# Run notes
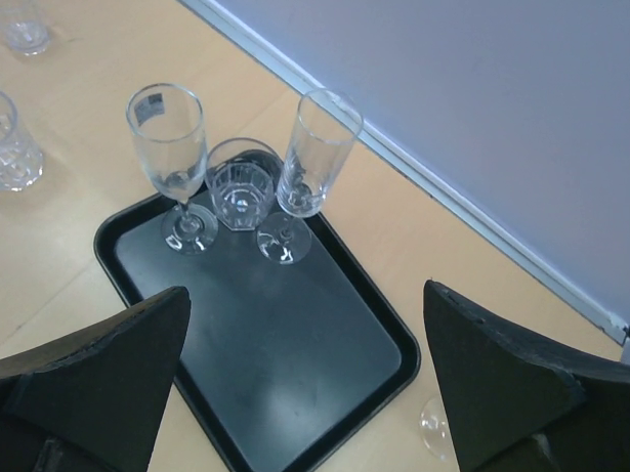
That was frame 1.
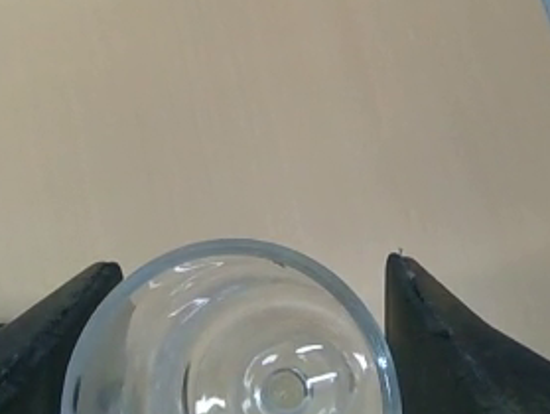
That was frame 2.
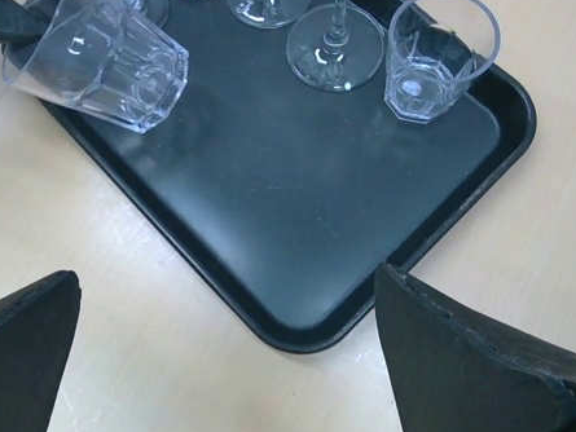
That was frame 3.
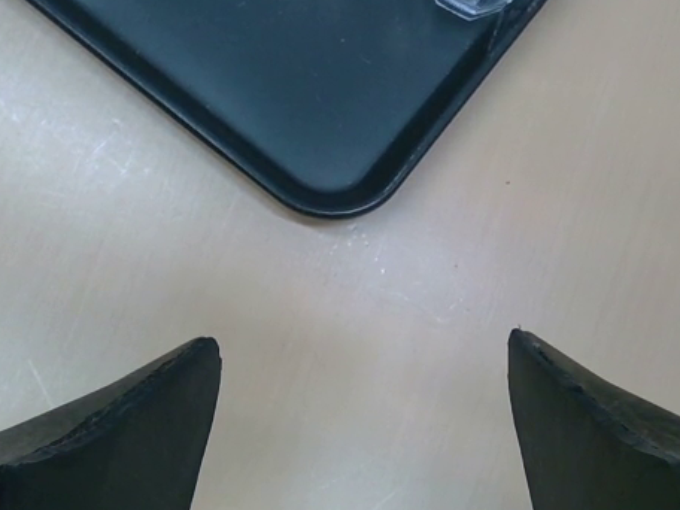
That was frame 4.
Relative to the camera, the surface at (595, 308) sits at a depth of 30cm.
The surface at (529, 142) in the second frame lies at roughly 37cm from the camera.
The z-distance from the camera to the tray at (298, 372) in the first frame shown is 45cm.
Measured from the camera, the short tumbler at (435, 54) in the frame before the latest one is 36cm away.
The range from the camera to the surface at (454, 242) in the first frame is 55cm.
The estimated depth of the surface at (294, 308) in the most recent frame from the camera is 28cm.
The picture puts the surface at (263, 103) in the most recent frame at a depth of 29cm.
